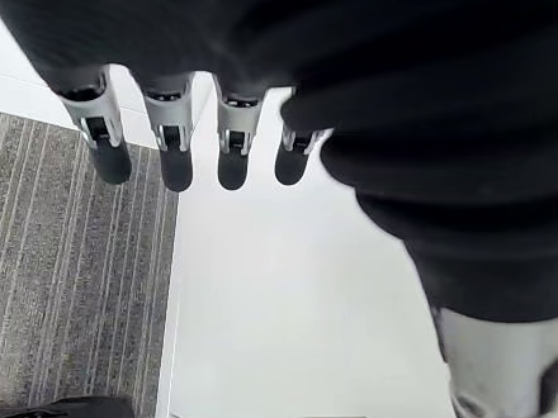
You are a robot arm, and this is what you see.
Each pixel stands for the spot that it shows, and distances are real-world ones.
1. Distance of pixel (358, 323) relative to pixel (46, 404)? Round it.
52 centimeters
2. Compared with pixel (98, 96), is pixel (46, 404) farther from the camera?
yep
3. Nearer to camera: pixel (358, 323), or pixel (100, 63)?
pixel (100, 63)
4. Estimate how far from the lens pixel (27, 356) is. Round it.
51 centimeters
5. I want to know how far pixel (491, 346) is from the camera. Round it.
7 centimeters
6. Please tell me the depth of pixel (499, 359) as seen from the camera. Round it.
7 centimeters
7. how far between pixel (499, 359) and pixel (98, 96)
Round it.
12 centimeters
